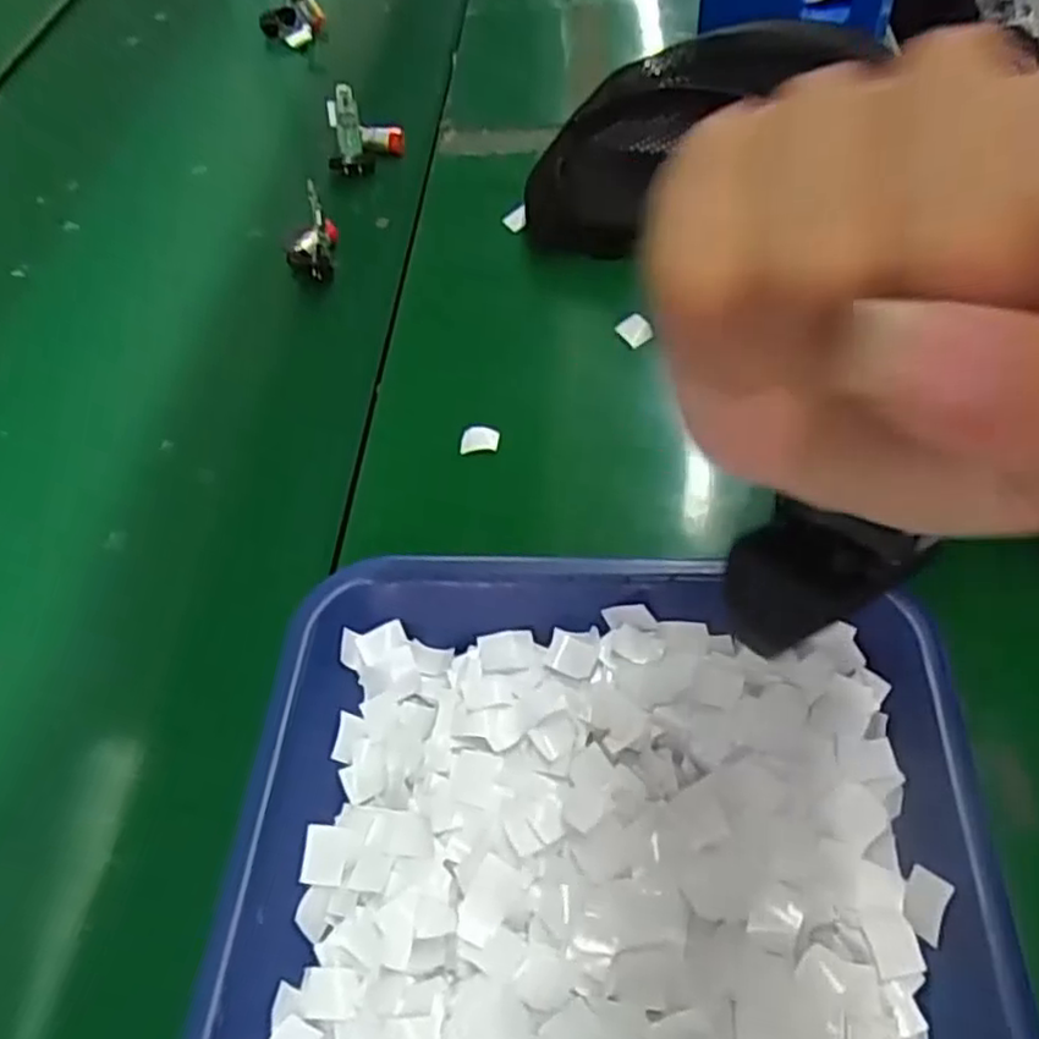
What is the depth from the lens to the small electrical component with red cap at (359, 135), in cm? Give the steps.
Opposite edges: (348, 84), (348, 176)
Physical size across the line of sight ~ 6.5 cm
Size in the image = 176 - 84 = 92 px
Focal length ~ 800 px
Distance from the camera = focal length * physical size / size in the image = 800 * 6.5 / 92 = 56.5 cm
